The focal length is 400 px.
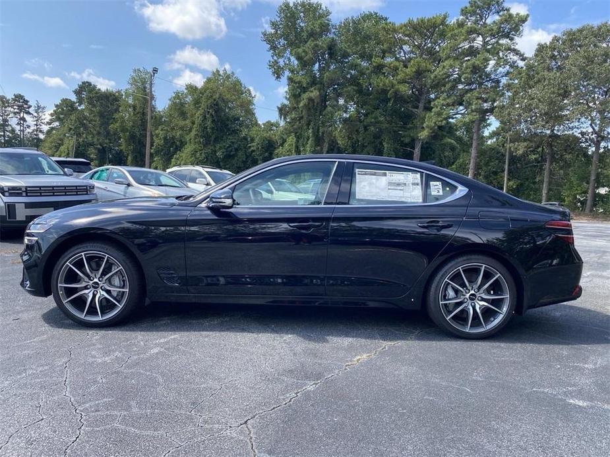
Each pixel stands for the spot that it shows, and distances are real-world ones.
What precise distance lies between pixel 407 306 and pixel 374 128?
120 feet

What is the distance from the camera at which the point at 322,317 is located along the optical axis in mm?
4031

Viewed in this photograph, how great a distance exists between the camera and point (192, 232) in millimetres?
3521

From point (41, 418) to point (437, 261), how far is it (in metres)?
3.04

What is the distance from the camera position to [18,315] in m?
3.89

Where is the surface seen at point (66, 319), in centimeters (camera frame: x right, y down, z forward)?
(-228, 87, 384)

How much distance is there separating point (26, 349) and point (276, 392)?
2.07 m

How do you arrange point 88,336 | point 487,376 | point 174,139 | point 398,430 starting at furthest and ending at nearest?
point 174,139 → point 88,336 → point 487,376 → point 398,430

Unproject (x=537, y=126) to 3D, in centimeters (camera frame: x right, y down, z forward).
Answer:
(1560, -683, 2689)

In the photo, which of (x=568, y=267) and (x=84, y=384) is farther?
(x=568, y=267)

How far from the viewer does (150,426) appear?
2.25 metres

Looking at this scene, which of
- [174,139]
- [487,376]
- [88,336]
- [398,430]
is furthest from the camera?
[174,139]

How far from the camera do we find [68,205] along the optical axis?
7.82 m

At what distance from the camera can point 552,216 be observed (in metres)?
3.57

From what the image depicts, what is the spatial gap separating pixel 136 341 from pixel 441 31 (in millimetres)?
39943

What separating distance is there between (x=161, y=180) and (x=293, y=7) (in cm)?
3956

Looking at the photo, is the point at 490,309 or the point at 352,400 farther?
the point at 490,309

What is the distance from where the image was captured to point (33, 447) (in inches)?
80.7

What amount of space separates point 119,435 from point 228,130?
139 feet

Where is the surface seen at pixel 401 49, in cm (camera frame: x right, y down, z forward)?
(926, -1717, 3834)

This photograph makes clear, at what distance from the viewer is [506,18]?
30422 millimetres

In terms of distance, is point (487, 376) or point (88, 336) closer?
point (487, 376)

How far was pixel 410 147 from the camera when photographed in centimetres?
3947
